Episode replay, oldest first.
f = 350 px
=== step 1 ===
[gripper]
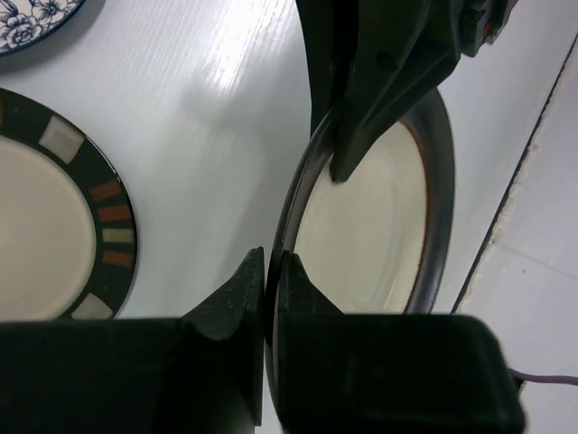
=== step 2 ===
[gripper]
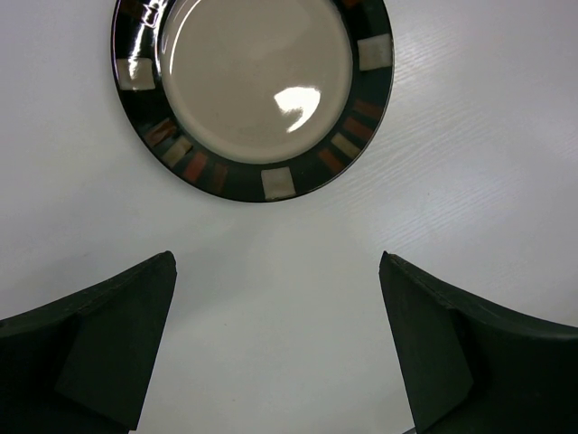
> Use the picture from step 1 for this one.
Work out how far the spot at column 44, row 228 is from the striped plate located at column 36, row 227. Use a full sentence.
Taking depth into account, the spot at column 44, row 228 and the striped plate located at column 36, row 227 are 6 millimetres apart.
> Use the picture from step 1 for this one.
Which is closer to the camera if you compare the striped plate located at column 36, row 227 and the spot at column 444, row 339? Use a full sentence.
Depth-wise, of the striped plate located at column 36, row 227 and the spot at column 444, row 339, the nearer is the spot at column 444, row 339.
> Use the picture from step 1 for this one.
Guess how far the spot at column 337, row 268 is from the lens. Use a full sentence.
The spot at column 337, row 268 sits 209 millimetres from the camera.
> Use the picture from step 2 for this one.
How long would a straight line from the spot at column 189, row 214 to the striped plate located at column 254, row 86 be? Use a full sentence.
The actual distance between the spot at column 189, row 214 and the striped plate located at column 254, row 86 is close to 124 millimetres.
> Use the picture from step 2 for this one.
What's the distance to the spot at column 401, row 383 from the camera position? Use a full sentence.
Judging by eye, the spot at column 401, row 383 is 389 millimetres from the camera.
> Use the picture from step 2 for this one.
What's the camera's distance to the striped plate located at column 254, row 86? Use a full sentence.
The depth of the striped plate located at column 254, row 86 is 297 millimetres.
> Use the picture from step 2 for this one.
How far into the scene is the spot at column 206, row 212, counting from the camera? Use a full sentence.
The distance between the camera and the spot at column 206, row 212 comes out to 317 millimetres.
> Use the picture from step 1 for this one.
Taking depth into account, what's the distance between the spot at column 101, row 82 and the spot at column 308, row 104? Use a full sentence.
The Euclidean distance from the spot at column 101, row 82 to the spot at column 308, row 104 measures 167 millimetres.
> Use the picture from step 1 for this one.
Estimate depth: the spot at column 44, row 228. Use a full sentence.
The spot at column 44, row 228 sits 274 millimetres from the camera.
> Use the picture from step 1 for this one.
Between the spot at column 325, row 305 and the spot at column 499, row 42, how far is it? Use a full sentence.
The estimated distance from the spot at column 325, row 305 to the spot at column 499, row 42 is 372 millimetres.
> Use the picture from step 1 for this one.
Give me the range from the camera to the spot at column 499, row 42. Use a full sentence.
Measured from the camera, the spot at column 499, row 42 is 342 millimetres away.
